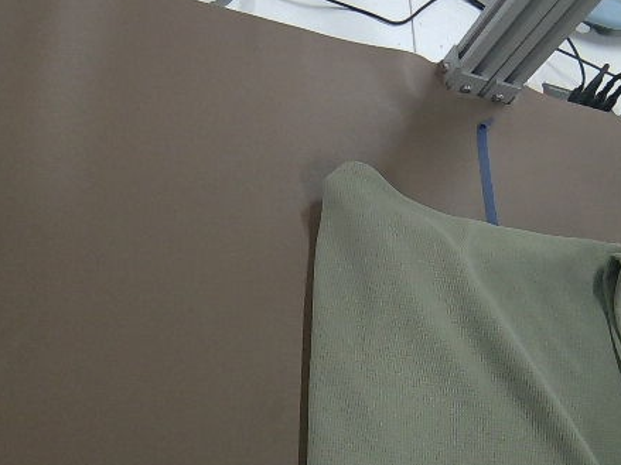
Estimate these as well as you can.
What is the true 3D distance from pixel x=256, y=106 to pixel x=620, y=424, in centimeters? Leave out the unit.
35.1
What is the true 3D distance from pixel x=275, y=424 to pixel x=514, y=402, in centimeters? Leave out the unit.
16.9
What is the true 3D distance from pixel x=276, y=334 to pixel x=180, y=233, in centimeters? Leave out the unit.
8.8
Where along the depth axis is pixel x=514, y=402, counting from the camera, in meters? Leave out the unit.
0.441
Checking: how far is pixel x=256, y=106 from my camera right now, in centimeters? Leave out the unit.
49.1
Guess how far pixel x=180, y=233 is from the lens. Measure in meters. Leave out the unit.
0.422
